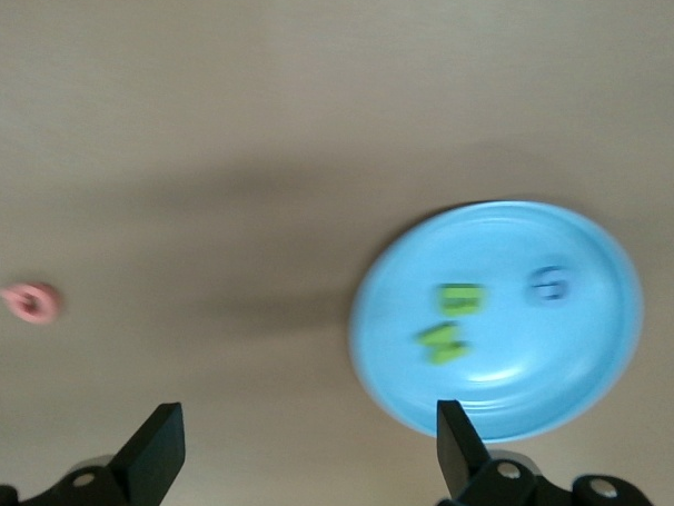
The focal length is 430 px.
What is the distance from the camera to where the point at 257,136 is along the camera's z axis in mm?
289

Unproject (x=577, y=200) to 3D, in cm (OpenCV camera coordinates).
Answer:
(16.7, -3.6, 29.6)

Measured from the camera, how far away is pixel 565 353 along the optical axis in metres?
0.327

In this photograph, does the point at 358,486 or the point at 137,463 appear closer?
the point at 137,463

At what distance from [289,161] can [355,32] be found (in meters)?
0.091

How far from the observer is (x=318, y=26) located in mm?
264

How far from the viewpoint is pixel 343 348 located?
1.122ft

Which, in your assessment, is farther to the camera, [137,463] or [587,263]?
[587,263]

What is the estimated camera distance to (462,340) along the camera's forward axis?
0.330 metres

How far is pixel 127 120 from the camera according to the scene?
28.7cm

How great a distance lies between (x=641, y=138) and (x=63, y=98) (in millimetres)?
383

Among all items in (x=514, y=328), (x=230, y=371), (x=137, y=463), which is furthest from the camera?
(x=230, y=371)

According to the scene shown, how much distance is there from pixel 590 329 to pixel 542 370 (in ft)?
0.157

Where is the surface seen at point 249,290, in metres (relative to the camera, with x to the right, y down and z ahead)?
(-0.066, 0.029, 0.328)

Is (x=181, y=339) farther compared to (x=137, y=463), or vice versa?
(x=181, y=339)

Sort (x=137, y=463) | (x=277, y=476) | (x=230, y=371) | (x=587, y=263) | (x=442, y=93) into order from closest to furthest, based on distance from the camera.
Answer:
(x=137, y=463)
(x=442, y=93)
(x=587, y=263)
(x=230, y=371)
(x=277, y=476)

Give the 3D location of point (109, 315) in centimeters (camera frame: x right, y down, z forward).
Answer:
(-18.0, 4.9, 34.0)

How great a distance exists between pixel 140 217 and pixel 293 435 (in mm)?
221

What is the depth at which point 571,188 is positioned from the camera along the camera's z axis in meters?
0.293

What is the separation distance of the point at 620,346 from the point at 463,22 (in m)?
0.248

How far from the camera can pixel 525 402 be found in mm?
341

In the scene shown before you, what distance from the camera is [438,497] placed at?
39.2 centimetres

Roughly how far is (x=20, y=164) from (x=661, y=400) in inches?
20.60
